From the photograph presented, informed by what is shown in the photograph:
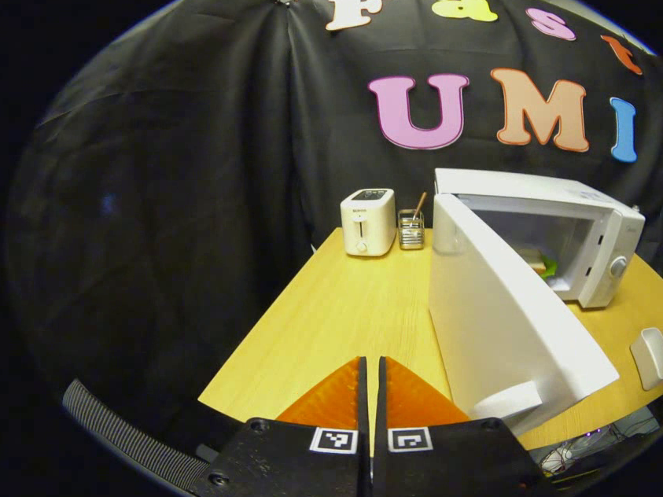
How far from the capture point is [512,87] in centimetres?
43.7

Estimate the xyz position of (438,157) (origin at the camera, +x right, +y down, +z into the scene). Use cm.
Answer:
(31.4, -32.0, 66.8)

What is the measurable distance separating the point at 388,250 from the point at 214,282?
0.47 m

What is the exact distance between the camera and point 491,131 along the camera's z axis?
1.806ft

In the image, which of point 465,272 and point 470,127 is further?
point 470,127

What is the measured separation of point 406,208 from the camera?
2.592ft

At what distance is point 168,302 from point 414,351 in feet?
1.74

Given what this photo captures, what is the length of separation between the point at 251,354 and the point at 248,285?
355 millimetres

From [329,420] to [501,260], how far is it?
0.536 ft

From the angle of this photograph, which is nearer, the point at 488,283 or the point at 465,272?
the point at 488,283

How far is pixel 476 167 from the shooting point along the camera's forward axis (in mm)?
631

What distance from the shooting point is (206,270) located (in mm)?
579

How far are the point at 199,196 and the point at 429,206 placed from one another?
0.67m

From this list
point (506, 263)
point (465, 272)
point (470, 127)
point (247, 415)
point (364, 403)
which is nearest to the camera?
point (364, 403)

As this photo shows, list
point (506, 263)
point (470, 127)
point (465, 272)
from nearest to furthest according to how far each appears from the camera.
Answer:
point (506, 263)
point (465, 272)
point (470, 127)

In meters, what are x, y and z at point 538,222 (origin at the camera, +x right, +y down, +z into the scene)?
(0.408, -0.066, 0.375)

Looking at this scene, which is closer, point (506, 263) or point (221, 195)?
point (506, 263)

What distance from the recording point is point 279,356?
0.37 m

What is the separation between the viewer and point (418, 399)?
0.09 meters

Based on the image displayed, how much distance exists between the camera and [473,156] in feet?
2.02

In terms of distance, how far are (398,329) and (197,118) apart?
684mm

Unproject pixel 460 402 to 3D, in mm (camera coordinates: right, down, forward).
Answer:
(130, 190, 196)

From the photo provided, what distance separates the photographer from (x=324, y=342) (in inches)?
15.30
